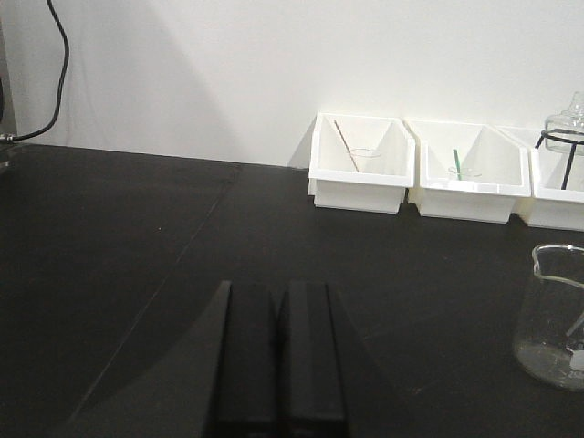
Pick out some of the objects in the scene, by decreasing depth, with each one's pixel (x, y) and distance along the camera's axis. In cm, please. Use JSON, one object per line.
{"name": "white plastic bin", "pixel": [466, 171], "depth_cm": 84.0}
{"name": "clear glass beaker", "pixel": [366, 160], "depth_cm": 82.8}
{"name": "white plastic bin", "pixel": [362, 163], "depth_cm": 80.7}
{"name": "black metal stand", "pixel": [545, 134], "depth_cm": 69.9}
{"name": "clear glass jar", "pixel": [568, 125], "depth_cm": 67.8}
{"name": "white plastic bin", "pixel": [549, 206], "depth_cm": 66.3}
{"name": "clear glass beaker", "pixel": [548, 339], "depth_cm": 35.8}

